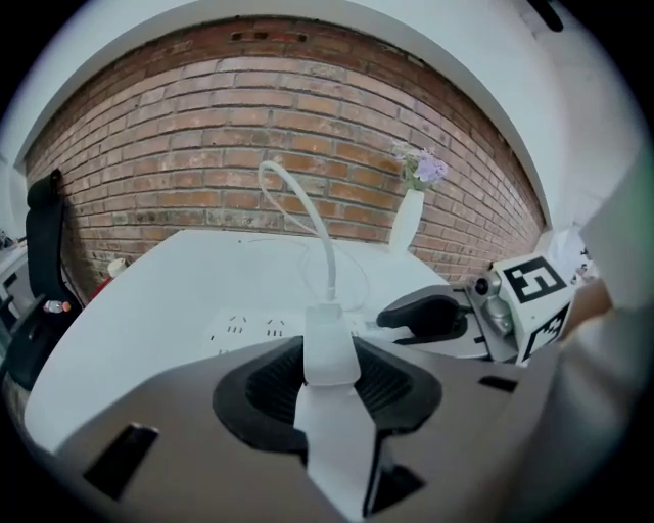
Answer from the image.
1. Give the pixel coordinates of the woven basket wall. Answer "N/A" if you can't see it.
N/A
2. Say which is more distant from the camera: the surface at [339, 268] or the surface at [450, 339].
the surface at [339, 268]
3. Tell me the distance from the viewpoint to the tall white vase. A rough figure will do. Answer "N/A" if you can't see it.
43 cm
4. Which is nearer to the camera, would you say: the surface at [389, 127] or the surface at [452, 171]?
the surface at [389, 127]
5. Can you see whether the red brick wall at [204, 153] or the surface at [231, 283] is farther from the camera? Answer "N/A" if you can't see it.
the red brick wall at [204, 153]
